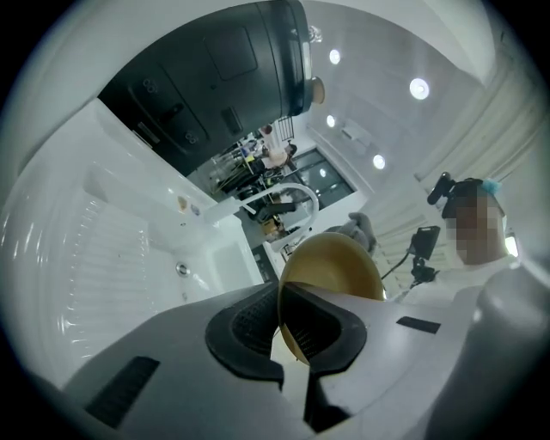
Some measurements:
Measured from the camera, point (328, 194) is 475.2 cm away.
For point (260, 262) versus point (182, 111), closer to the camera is point (182, 111).
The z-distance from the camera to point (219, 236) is 50.3 cm.
